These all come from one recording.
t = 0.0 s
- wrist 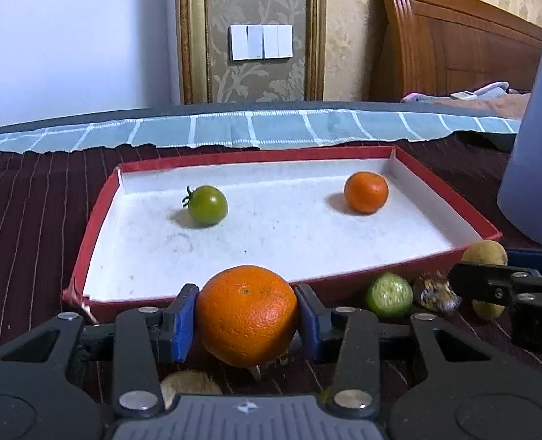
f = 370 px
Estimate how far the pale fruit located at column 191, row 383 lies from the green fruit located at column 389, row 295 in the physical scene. 13.3cm.
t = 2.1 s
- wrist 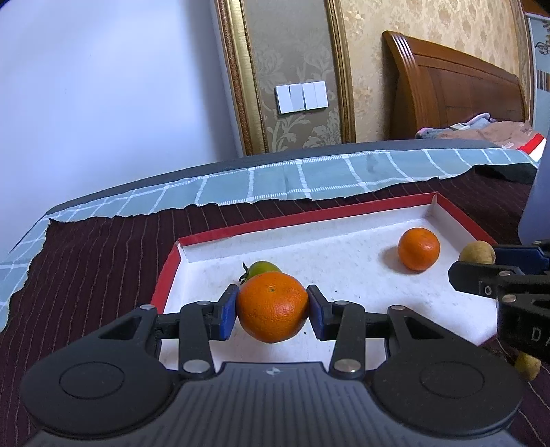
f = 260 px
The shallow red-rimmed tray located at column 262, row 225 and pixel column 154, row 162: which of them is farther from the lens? Pixel column 154, row 162.
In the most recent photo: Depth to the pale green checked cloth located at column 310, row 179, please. 42.9cm.
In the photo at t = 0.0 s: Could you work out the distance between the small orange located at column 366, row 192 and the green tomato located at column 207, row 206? 14.5cm.
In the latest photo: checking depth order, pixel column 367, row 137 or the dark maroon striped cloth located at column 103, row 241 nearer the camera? The dark maroon striped cloth located at column 103, row 241.
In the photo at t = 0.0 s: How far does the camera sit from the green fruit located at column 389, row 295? 22.4cm.
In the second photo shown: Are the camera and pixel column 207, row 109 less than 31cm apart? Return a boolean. False
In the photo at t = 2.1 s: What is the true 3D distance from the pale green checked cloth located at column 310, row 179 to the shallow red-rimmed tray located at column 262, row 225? 19.2cm.
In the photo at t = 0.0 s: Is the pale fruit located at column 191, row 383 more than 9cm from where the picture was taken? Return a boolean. True
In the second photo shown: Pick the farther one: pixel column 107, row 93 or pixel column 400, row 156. Pixel column 107, row 93.
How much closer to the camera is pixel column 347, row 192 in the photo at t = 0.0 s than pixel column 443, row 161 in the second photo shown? 8.2cm.
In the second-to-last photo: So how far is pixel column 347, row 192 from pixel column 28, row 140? 53.1cm.
